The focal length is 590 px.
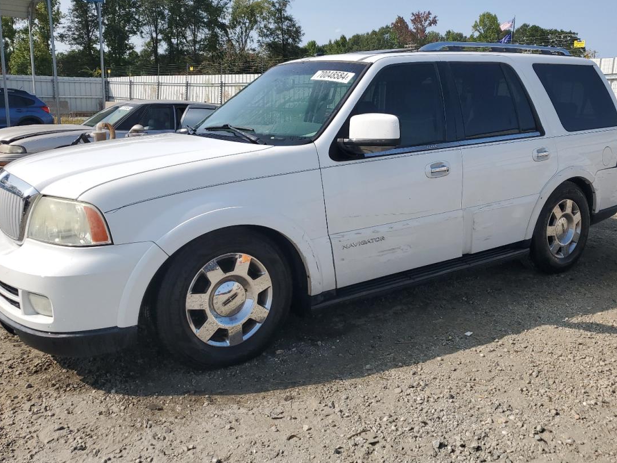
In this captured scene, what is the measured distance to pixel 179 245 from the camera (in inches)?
124

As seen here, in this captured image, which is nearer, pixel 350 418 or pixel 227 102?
pixel 350 418

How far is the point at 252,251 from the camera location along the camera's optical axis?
11.3 feet

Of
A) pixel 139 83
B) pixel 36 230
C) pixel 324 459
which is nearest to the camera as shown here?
pixel 324 459

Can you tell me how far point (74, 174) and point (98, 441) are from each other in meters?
1.40

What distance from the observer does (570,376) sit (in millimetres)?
3419

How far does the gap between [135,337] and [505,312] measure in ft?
8.98

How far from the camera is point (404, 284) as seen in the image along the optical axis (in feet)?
13.4

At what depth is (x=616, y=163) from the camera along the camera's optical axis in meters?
5.52

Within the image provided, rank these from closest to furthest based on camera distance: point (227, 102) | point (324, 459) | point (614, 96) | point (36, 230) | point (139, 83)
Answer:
point (324, 459), point (36, 230), point (227, 102), point (614, 96), point (139, 83)

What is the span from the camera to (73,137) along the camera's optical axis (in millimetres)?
9409

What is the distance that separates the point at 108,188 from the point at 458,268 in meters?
2.56

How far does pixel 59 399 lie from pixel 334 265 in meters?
1.73

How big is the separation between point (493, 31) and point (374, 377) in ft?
269

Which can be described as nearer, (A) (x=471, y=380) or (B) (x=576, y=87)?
(A) (x=471, y=380)

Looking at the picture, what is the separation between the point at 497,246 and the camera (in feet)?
15.4

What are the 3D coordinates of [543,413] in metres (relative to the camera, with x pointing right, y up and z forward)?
(1.22, -0.95, 3.04)

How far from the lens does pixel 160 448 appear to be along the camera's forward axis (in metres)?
2.81

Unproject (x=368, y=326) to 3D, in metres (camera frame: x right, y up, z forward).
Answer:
(0.43, -0.68, 4.21)

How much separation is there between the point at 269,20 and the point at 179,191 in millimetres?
65386

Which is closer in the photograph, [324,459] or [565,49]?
[324,459]

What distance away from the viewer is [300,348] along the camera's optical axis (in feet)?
12.6

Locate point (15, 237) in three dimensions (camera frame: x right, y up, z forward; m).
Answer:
(-1.63, -0.03, 3.34)
